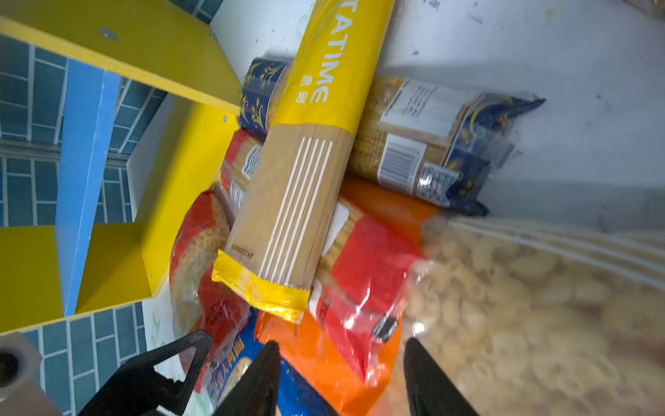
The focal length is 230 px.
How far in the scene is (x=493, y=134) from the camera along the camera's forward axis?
0.438 feet

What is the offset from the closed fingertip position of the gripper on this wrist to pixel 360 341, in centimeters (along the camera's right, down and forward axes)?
(1.4, 1.8, 4.3)

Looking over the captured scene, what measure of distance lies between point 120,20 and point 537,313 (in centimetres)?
40.0

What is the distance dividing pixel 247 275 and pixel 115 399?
0.450ft

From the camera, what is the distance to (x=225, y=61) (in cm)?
33.8

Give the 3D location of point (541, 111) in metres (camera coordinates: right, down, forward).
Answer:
(0.125, -0.061, 0.144)

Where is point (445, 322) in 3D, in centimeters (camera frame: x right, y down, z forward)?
(5.8, 5.4, 12.8)

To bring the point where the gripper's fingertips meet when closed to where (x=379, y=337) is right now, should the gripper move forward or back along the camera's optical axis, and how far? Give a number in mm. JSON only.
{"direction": "forward", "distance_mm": 42}

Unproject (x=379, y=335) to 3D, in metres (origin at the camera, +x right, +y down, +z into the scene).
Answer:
(0.024, 0.064, 0.136)

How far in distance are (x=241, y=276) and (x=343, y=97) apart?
129mm

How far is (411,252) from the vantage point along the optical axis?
0.13 m

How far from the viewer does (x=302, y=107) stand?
0.16 m

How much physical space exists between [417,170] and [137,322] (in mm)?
867

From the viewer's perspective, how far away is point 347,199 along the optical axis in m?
0.16

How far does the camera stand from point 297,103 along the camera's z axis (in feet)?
0.54

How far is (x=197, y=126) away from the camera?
1.266 ft

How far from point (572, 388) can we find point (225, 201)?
0.38 m

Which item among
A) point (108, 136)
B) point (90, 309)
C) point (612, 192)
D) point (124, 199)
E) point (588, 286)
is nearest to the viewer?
point (588, 286)

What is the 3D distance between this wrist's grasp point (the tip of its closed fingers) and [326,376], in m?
0.10

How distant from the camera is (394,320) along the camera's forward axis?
0.13m

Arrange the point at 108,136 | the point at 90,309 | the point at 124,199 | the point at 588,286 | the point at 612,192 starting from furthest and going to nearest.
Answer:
the point at 124,199 → the point at 90,309 → the point at 108,136 → the point at 612,192 → the point at 588,286

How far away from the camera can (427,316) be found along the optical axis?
0.13 metres

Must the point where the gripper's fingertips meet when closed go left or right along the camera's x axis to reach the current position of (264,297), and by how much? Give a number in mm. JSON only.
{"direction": "left", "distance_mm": 44}

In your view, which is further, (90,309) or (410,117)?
(90,309)

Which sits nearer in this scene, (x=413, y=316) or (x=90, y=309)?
(x=413, y=316)

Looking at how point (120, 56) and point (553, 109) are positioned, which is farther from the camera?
point (120, 56)

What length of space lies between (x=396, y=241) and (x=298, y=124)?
0.10 meters
